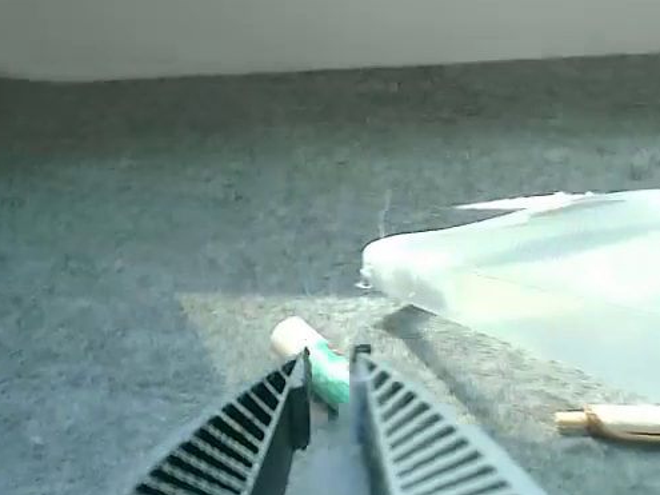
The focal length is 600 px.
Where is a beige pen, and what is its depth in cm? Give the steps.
Pixel: (635, 422)
Opposite edges: (646, 442), (649, 405)
Apparent size = sqrt((649 - 646)^2 + (442 - 405)^2) = 37 px
Physical size ≈ 1.4 cm
Distance = focal length * physical size / apparent size = 600 * 1.4 / 37 = 22.7 cm
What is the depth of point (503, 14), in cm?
42.9
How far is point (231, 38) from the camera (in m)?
0.471
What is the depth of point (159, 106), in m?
0.467
